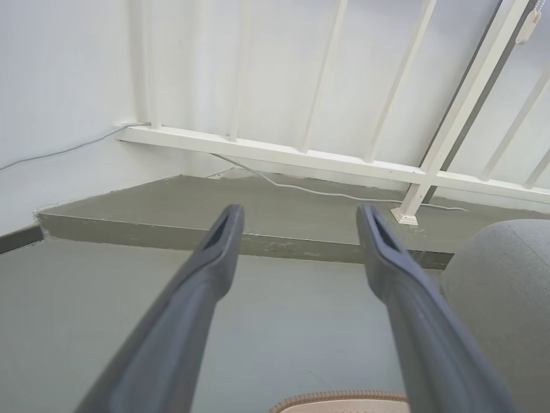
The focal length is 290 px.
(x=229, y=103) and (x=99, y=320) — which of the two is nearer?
(x=99, y=320)

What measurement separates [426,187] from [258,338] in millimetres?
636

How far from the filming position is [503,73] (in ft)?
2.637

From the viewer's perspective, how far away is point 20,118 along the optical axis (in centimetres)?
52.6

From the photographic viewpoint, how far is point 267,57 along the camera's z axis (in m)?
0.813

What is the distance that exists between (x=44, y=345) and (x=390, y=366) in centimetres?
65.6

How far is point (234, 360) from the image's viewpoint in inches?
21.46

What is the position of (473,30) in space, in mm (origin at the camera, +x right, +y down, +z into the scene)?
(583, -518, 764)

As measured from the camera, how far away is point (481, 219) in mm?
991

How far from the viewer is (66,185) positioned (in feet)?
2.167

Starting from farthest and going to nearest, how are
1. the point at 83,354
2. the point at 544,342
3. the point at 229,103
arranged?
the point at 229,103
the point at 83,354
the point at 544,342

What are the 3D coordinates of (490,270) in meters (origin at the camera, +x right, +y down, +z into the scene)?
(0.416, 0.124, 0.520)

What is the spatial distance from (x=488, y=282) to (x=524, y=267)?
71 millimetres

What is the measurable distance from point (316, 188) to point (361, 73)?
15.39 inches

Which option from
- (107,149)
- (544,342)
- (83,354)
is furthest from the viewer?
(107,149)

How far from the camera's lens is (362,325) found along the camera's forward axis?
651mm

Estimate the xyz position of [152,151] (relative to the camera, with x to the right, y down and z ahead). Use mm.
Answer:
(-332, -150, 780)

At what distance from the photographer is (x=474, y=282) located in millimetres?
550

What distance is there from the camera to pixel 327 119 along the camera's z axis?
926 millimetres

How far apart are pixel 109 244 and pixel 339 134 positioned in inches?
29.68

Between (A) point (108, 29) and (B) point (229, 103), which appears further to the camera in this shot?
(B) point (229, 103)

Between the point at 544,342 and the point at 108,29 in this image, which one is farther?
the point at 108,29

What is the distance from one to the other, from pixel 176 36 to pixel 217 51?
0.442 feet
